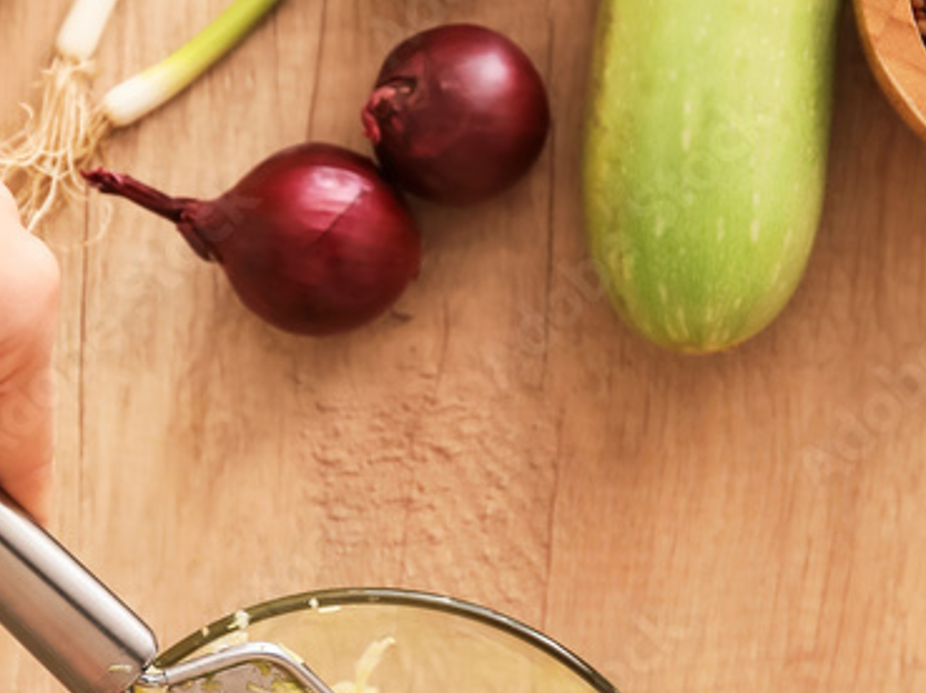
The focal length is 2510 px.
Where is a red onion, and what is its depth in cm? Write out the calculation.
Location: (297, 237)
Edge pixels: (86, 179), (415, 264)
Apparent size = sqrt((415 - 86)^2 + (264 - 179)^2) = 340 px
True size: about 8.5 cm
Depth = focal length * true size / apparent size = 2510 * 8.5 / 340 = 62.8 cm
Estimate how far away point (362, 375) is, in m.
0.657
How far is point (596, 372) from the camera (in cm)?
65.7
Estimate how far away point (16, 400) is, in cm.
54.0
